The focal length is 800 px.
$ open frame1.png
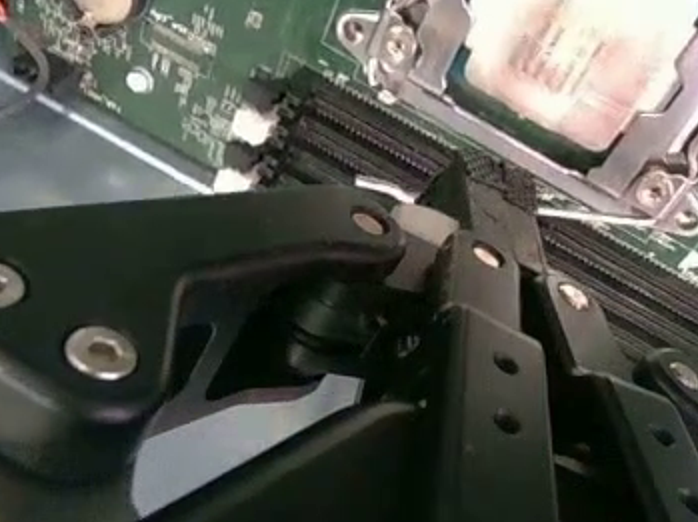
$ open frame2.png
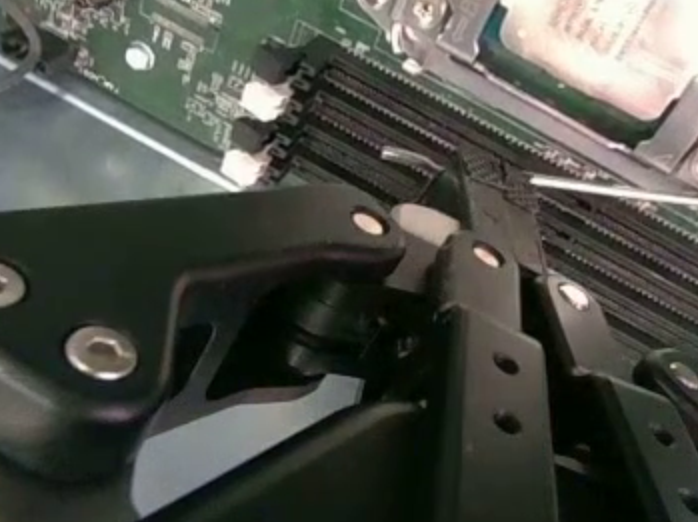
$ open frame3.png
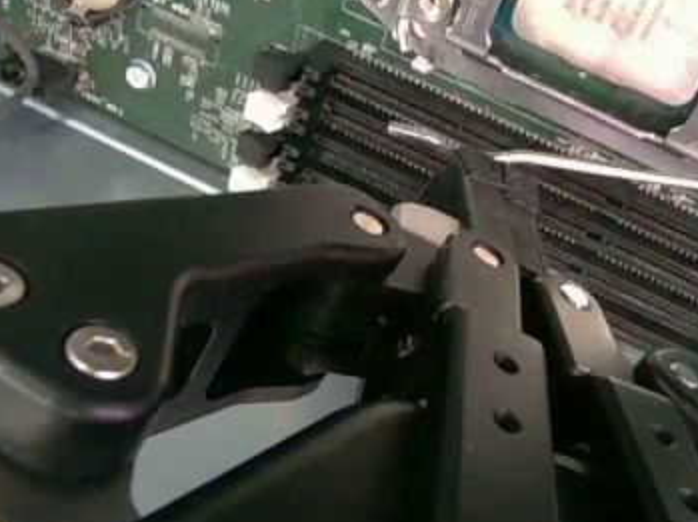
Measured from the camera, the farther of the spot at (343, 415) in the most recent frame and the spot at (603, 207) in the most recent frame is the spot at (603, 207) in the most recent frame.
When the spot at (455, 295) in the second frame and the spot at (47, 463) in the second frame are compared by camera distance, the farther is the spot at (455, 295) in the second frame.
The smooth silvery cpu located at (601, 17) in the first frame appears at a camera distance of 6 inches.
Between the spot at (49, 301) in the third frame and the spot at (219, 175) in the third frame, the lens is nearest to the spot at (49, 301) in the third frame.
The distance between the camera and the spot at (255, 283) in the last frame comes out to 4 inches.
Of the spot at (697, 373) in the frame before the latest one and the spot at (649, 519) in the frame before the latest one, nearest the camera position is the spot at (649, 519) in the frame before the latest one.
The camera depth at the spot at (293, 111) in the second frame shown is 7 inches.
